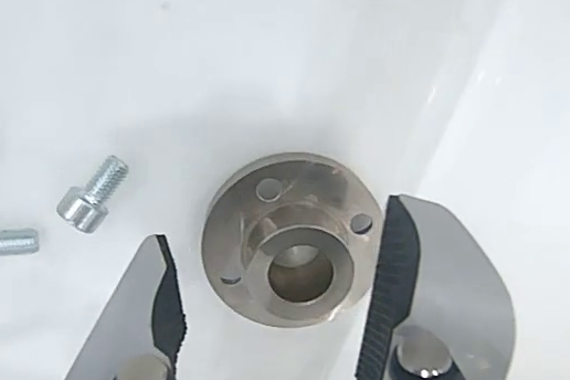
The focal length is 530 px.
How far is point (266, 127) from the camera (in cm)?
15.4
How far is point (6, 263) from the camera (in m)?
0.16
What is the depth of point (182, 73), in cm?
14.6
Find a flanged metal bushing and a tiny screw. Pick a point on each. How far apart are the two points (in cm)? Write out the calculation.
Flanged metal bushing: pixel (291, 242), depth ~ 14.0 cm
Tiny screw: pixel (84, 206), depth ~ 15.5 cm
Difference across the image ~ 6.1 cm
Depth difference = 15.5 - 14.0 = 1.5 cm
Total distance = sqrt(difference across the image**2 + depth difference**2) = sqrt(6.1**2 + 1.5**2) = 6.3 cm
